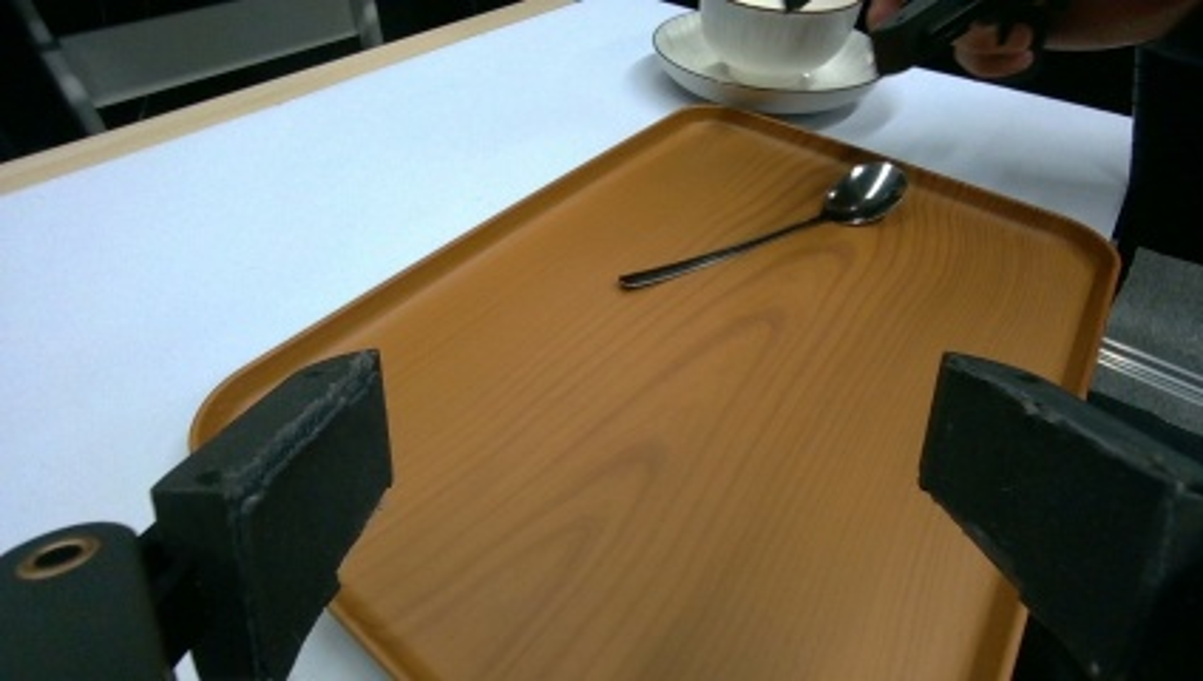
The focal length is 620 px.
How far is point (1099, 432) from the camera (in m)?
0.069
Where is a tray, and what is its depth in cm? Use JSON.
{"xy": [656, 517], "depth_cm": 21.5}
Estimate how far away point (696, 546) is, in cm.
20.8
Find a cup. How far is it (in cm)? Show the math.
Location: (775, 43)
Edge pixels: (707, 43), (844, 43)
Apparent size = 844 - 707 = 137 px
True size: about 9.7 cm
Distance from the camera = focal length * true size / apparent size = 620 * 9.7 / 137 = 43.9 cm
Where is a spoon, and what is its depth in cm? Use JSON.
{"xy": [866, 194], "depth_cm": 34.5}
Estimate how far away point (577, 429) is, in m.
0.240
